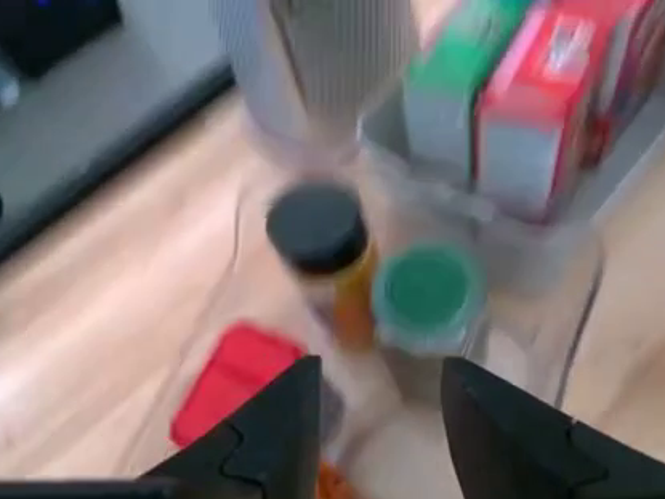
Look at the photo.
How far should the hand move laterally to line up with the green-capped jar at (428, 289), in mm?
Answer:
27 millimetres to the right, roughly.
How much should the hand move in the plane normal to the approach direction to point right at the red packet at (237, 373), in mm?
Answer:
Move the gripper 57 millimetres to the left and 62 millimetres down.
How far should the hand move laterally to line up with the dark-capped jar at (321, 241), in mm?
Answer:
18 millimetres to the left, roughly.
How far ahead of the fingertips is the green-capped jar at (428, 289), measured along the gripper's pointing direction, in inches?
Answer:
4.1 inches in the pointing direction.
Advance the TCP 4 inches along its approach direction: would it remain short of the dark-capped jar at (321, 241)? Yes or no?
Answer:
yes
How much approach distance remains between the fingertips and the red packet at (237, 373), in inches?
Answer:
Something like 4.6 inches.
